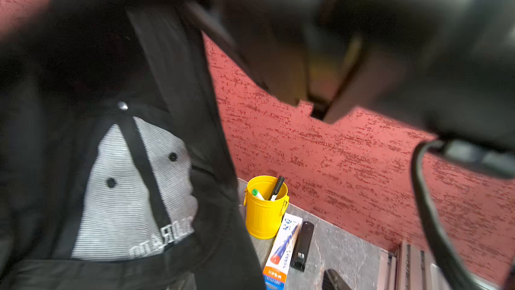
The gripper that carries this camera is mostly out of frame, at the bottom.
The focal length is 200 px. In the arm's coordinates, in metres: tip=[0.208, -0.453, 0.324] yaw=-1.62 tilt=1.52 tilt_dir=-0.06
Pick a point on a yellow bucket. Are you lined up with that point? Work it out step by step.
Yellow bucket: at (262, 219)
Spot straight below the gripper: below the picture
Offset right in the picture: about 0.030 m
Offset up in the picture: about 0.298 m
Picture right, in the arm's axes = (cos(yaw), sin(yaw)) = (cos(-1.62), sin(-1.62)) = (-0.049, -0.999)
Picture up, in the arm's axes = (-sin(yaw), cos(yaw)) = (0.999, -0.049)
Move = offset right * picture right + offset up * picture up = 0.030 * (-0.049, -0.999) + 0.298 * (0.999, -0.049) = (0.296, -0.045) m
Goal = tip + move = (0.208, -0.453) + (0.296, -0.045) = (0.504, -0.498) m
Distance to move = sqrt(0.296^2 + (-0.045)^2) = 0.299 m
Lined up (within 0.02 m)? 0.299 >= 0.02, so no
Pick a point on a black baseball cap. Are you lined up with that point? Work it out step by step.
Black baseball cap: at (118, 204)
Spot straight below the gripper: below the picture
Offset right in the picture: about -0.131 m
Offset up in the picture: about 0.097 m
Picture right, in the arm's axes = (cos(yaw), sin(yaw)) = (cos(-1.62), sin(-1.62)) = (-0.049, -0.999)
Picture up, in the arm's axes = (-sin(yaw), cos(yaw)) = (0.999, -0.049)
Move = offset right * picture right + offset up * picture up = -0.131 * (-0.049, -0.999) + 0.097 * (0.999, -0.049) = (0.103, 0.126) m
Goal = tip + move = (0.208, -0.453) + (0.103, 0.126) = (0.311, -0.327) m
Distance to move = sqrt(0.103^2 + 0.126^2) = 0.163 m
Lined up (within 0.02 m)? 0.163 >= 0.02, so no
